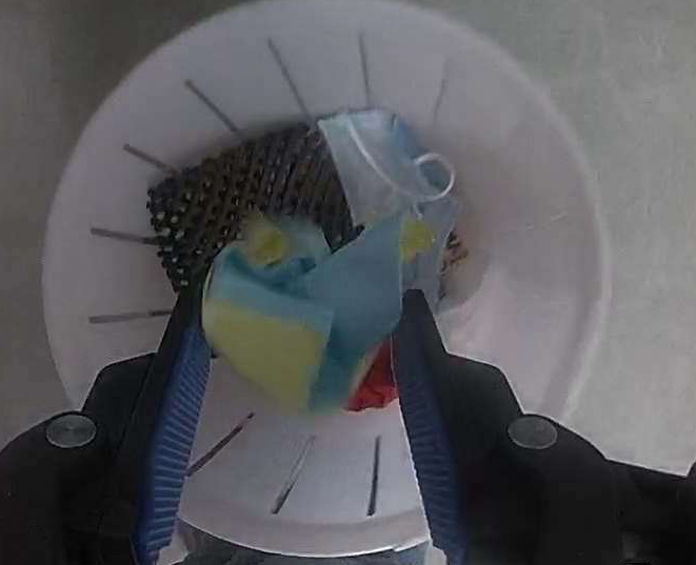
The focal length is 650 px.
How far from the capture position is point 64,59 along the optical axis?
2.811ft

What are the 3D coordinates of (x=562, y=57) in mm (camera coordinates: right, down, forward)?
(284, -280, 773)

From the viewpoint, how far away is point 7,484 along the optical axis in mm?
71

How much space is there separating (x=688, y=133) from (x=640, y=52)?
12.5 centimetres

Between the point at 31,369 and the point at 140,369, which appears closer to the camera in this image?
the point at 140,369

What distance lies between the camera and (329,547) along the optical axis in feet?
0.93

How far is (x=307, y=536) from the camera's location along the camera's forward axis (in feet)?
0.95

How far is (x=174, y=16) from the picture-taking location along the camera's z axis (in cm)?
83.5

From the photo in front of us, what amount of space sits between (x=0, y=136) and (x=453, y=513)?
986 mm

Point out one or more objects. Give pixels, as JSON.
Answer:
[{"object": "red scrap", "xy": [378, 388]}, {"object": "blue face mask", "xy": [383, 152]}]

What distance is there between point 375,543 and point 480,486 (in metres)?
0.23

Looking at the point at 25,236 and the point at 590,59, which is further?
the point at 25,236

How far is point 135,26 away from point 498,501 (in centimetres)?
91.6

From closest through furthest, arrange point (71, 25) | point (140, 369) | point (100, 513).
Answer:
point (100, 513), point (140, 369), point (71, 25)

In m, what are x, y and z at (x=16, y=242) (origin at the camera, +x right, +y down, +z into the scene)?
(-0.483, -0.043, 0.864)

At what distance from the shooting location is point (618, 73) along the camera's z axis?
76.4 cm

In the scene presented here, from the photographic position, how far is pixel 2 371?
0.86 metres

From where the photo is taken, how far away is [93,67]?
2.791 feet
